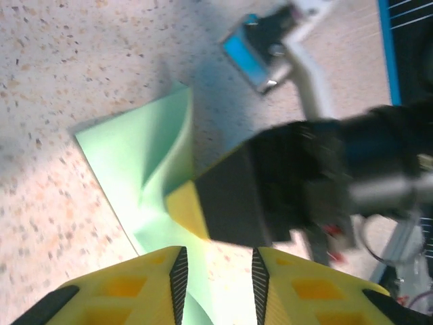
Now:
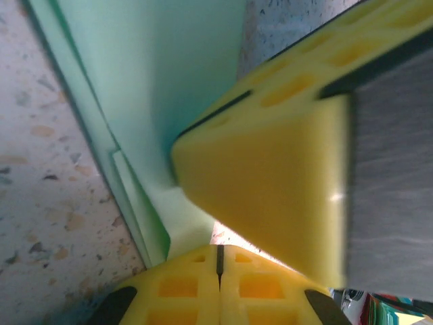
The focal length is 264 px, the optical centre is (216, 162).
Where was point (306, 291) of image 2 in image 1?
on the gripper
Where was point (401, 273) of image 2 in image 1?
out of view
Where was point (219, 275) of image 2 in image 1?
on the gripper
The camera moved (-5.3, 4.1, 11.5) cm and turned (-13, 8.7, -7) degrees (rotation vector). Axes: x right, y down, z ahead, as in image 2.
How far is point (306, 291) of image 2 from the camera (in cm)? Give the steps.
Same point in image 1: it moves with the camera, so can't triangulate
Estimated depth: about 6.0 cm
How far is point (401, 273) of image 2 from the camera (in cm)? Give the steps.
Same point in image 1: out of view, so can't triangulate
Estimated depth: about 4.2 cm
